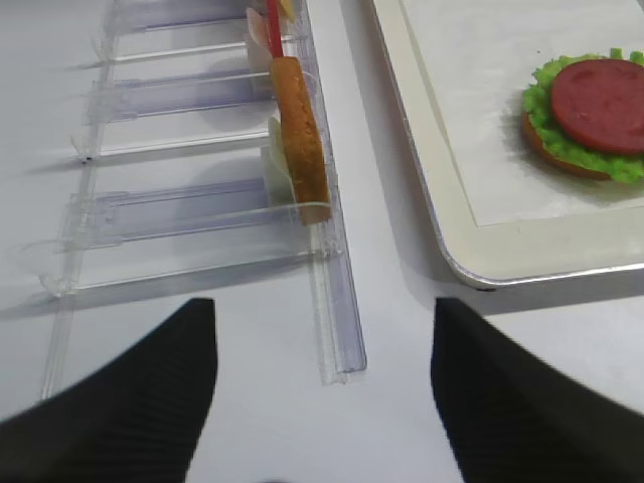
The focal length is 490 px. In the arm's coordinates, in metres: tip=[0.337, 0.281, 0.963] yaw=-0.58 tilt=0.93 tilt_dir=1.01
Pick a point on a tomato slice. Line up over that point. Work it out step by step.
Tomato slice: at (604, 91)
Where the gripper would land: (331, 434)
Gap right in the picture ≈ 0.188 m
Gap up in the picture ≈ 0.212 m
Picture right, in the arm's axes = (cos(yaw), sin(yaw)) = (cos(-0.58), sin(-0.58)) = (0.836, -0.548)
Picture up, in the arm's axes = (-sin(yaw), cos(yaw)) = (0.548, 0.836)
Move = gap right × picture right + gap up × picture up = 0.188 × (0.836, -0.548) + 0.212 × (0.548, 0.836) = (0.273, 0.074) m
New position = tip + move = (0.337, 0.281) + (0.273, 0.074) = (0.610, 0.355) m
Length of the move = √(0.273² + 0.074²) = 0.283 m
Lined up to begin with (within 0.02 m)? 0.283 ≥ 0.02, so no
